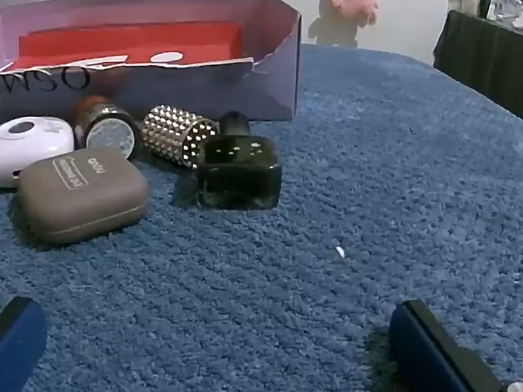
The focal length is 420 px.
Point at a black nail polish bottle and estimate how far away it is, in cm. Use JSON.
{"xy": [240, 172], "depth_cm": 16.2}
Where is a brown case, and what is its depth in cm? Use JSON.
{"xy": [82, 194], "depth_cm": 14.3}
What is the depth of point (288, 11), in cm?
26.2
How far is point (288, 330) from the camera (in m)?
0.112
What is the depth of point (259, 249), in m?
0.145
